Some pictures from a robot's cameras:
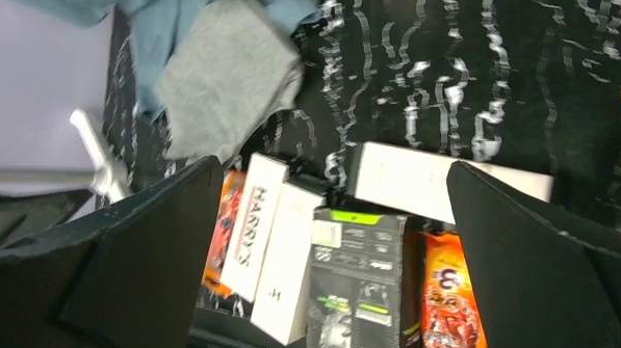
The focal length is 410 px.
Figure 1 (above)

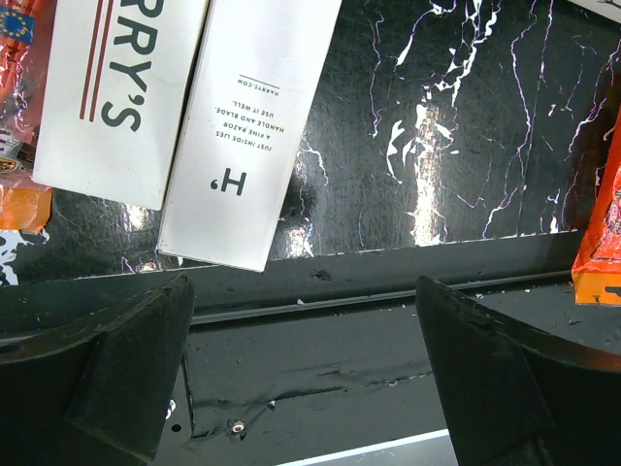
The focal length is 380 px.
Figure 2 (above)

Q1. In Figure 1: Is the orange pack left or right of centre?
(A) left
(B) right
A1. B

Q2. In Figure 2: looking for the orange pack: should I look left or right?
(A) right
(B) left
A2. A

